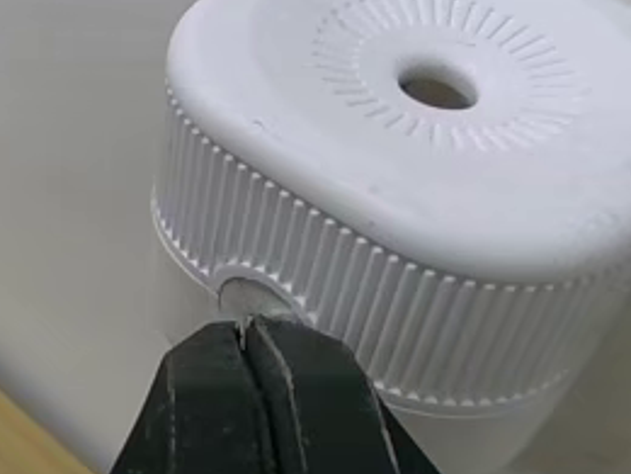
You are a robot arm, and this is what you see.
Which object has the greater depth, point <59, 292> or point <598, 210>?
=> Point <59, 292> is further.
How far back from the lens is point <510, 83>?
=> Approximately 4.5 inches.
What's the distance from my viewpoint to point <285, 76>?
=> Its depth is about 4.3 inches.
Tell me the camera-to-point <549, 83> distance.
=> Its depth is about 4.6 inches.
